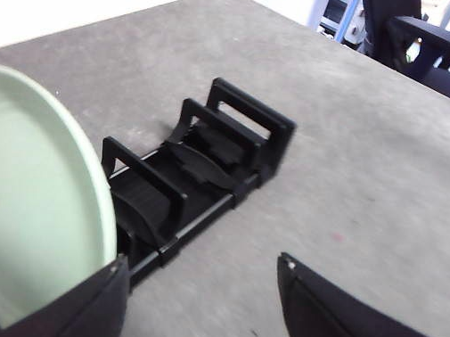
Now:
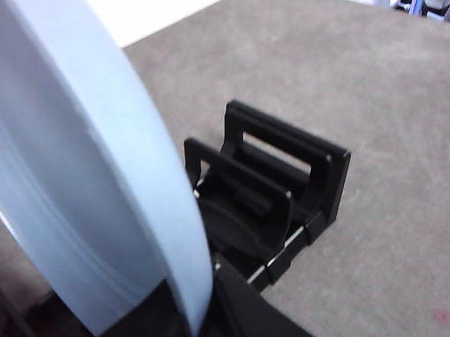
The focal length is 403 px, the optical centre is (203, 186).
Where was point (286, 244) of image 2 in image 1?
[247, 183]
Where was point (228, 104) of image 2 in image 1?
[215, 79]
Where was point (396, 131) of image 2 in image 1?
[320, 124]
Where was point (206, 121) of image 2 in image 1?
[183, 94]
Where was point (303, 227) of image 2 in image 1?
[257, 174]
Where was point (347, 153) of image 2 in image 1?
[295, 126]
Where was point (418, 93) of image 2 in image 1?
[336, 100]
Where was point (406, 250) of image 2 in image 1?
[320, 198]
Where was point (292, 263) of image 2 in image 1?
[248, 197]
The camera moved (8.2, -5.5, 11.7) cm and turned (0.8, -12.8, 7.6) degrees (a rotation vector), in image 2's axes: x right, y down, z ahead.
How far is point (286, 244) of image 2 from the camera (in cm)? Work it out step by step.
Match in image 1: (247, 183)
Lens distortion: small
With the camera's turn undone = (247, 183) rotated by (-0.8, 12.8, -7.6) degrees = (341, 176)
Disparity in y = 176 - 244 = -68 px
Pixels from centre = 176 - 186 = -10 px
Depth = (focal length * move down - pixels from centre * move ahead) / disparity = (403 * (-5.5) - (-10) * 11.7) / (-68) = (-2216.5 - (-117)) / (-68) = -2099.5 / (-68) = 30.9 cm
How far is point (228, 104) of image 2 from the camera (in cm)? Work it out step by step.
Match in image 1: (215, 79)
Lens distortion: small
With the camera's turn undone = (215, 79) rotated by (-0.8, 12.8, -7.6) degrees = (292, 75)
Disparity in x = 292 - 228 = 64 px
Pixels from centre = 292 - 203 = 89 px
Depth = (focal length * move right - pixels from centre * move ahead) / disparity = (403 * 8.2 - 89 * 11.7) / 64 = (3304.6 - 1041.3) / 64 = 2263.3 / 64 = 35.4 cm
